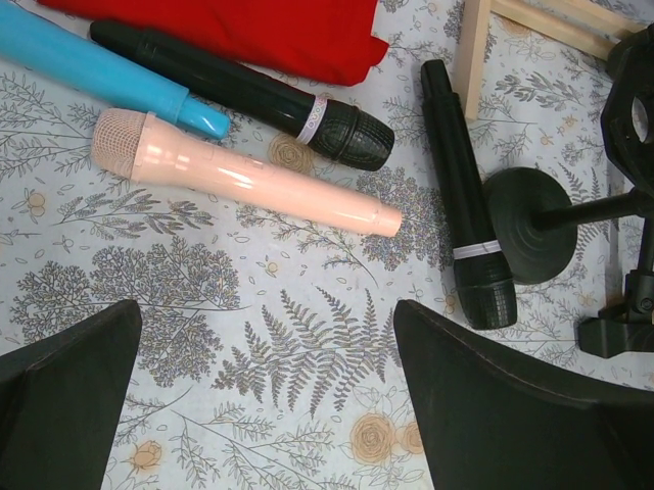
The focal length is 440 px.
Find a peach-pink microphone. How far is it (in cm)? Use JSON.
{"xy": [142, 148], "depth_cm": 27.8}
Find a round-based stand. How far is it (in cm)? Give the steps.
Location: (524, 193)
Endpoints: (518, 168), (550, 277)
Size in the image = √((550 − 518)² + (277 − 168)²) = 114 px
True size ≈ 10.4 cm
Depth = focal length × true size / size in the image = 440 × 10.4 / 114 = 40.1 cm
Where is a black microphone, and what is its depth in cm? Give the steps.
Location: (329, 125)
Endpoints: (97, 21), (388, 153)
Size in the image = √((388 − 97)² + (153 − 21)²) = 320 px
True size ≈ 22.9 cm
Depth = focal length × true size / size in the image = 440 × 22.9 / 320 = 31.5 cm
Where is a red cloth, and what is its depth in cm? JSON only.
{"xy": [305, 38], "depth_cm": 33.8}
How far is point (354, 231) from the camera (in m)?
0.35
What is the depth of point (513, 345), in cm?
39.6
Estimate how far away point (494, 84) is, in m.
0.42
